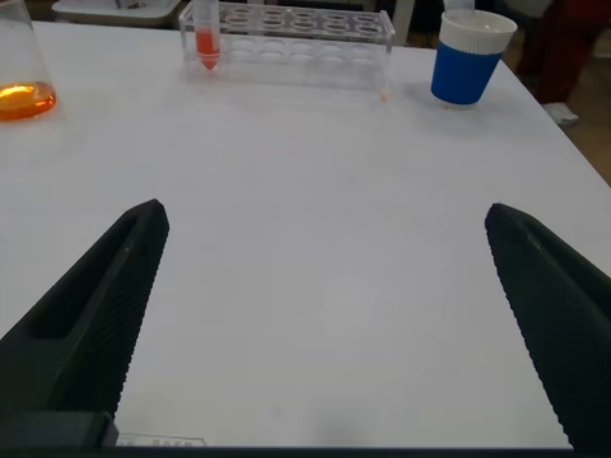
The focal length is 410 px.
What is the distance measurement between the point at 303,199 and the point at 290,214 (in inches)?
0.93

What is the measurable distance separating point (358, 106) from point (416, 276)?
25.8 centimetres

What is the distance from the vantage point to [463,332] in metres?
0.269

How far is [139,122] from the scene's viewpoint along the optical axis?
429 mm

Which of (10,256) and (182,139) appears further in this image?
(182,139)

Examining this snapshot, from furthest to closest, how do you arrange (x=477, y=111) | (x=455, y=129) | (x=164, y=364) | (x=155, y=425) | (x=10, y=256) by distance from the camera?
(x=477, y=111)
(x=455, y=129)
(x=10, y=256)
(x=164, y=364)
(x=155, y=425)

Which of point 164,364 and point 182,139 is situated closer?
point 164,364

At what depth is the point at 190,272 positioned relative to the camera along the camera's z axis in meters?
0.288

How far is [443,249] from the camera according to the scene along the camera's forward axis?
1.057 feet

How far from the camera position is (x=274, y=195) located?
14.02 inches

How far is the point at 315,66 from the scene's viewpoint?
1.647ft

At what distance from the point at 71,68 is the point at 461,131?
0.477m

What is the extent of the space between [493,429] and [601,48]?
3657 millimetres

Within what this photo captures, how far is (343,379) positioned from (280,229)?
130mm

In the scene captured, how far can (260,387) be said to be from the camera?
233mm

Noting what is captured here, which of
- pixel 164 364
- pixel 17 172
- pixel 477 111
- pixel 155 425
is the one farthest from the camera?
pixel 477 111

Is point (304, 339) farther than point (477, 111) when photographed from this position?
No

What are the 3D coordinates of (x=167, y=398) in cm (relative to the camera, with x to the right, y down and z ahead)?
(-7.6, 9.3, 22.3)

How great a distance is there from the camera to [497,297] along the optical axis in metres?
0.291

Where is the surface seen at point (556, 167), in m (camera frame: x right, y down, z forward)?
(0.252, -0.062, 0.418)

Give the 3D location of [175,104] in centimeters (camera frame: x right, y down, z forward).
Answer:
(-14.7, -13.9, 46.1)

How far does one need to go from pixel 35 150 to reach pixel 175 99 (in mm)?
156

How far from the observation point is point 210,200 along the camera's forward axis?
346mm
